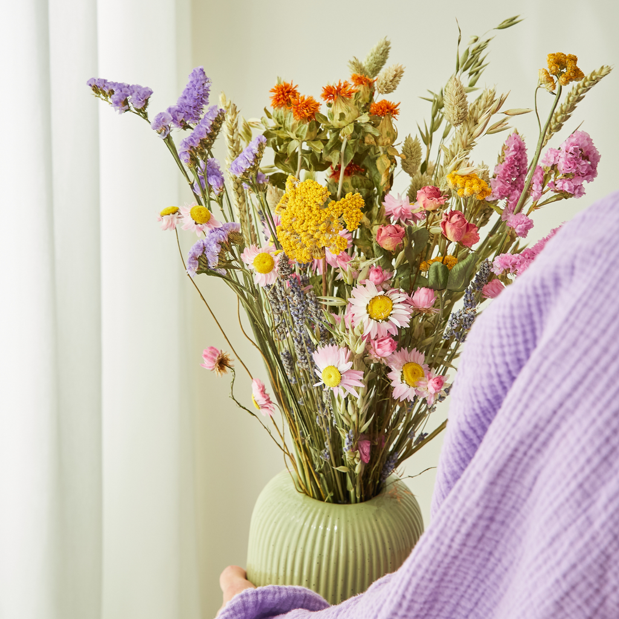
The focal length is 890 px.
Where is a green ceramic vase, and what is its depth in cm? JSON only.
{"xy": [330, 538], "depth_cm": 85.9}
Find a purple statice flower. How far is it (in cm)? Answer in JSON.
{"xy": [510, 173], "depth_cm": 80.7}
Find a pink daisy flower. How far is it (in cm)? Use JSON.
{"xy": [379, 310], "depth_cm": 76.5}
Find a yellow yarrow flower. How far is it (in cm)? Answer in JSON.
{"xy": [314, 220], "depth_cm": 75.7}
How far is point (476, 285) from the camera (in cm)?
80.6
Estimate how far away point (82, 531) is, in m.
1.03
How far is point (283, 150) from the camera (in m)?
0.83
